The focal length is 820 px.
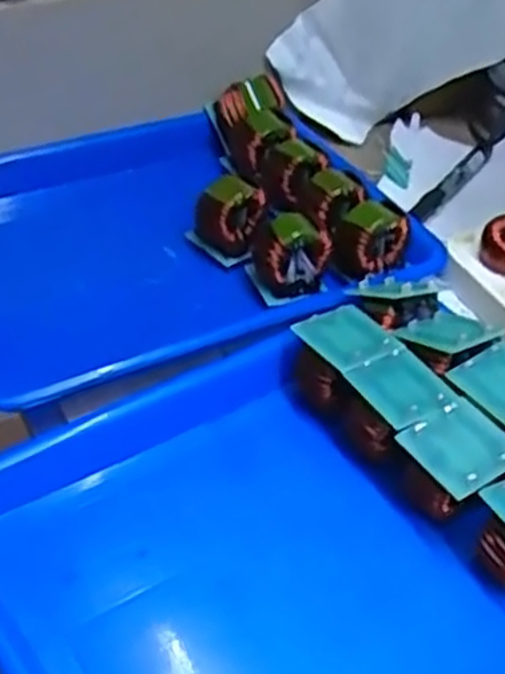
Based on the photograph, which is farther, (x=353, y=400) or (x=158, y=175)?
(x=158, y=175)

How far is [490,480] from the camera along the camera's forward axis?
1.291 feet

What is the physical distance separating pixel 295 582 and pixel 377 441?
10.9cm

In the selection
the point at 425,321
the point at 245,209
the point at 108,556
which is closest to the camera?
the point at 108,556

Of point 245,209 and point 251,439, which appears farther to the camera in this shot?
point 245,209

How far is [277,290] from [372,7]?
0.280 m

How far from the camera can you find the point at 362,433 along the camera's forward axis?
1.472 ft

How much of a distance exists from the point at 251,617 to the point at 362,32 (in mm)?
479

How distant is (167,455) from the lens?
45.4 cm

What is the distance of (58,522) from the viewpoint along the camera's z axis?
0.427 metres

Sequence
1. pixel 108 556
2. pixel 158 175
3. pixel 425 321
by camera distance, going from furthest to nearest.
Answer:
pixel 158 175
pixel 425 321
pixel 108 556

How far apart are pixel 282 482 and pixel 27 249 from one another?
0.305 meters

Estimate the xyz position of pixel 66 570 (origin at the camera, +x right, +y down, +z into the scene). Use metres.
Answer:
(-0.102, 0.127, 0.432)

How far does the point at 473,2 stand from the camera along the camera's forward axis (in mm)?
680

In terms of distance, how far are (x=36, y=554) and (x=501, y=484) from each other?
240 mm

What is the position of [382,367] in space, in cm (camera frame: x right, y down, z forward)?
(7.0, 1.8, 44.9)

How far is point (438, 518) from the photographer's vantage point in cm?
41.9

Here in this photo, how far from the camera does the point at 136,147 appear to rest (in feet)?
2.169

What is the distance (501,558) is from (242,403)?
167mm

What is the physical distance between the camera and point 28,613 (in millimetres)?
422

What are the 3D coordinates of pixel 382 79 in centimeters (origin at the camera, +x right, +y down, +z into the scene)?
(10.8, -21.1, 73.6)

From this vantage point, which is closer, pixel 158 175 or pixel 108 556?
pixel 108 556

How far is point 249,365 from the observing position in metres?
0.476
